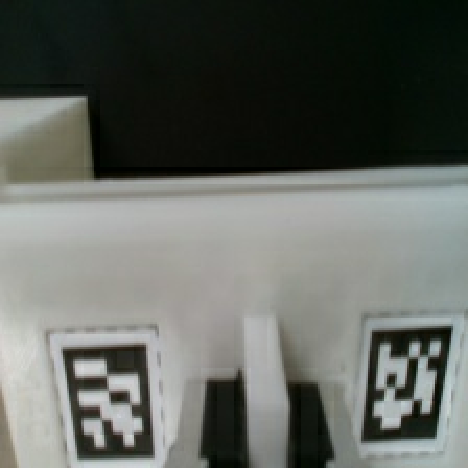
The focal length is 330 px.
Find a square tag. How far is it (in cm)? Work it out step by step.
Location: (109, 387)
Edges: (59, 401), (162, 397)
Apparent size = √((162 - 59)² + (401 - 397)²) = 103 px
Physical size ≈ 2.4 cm
Depth = focal length × physical size / apparent size = 330 × 2.4 / 103 = 7.7 cm
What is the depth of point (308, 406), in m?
0.07
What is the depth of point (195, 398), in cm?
7.4
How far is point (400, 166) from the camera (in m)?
0.12
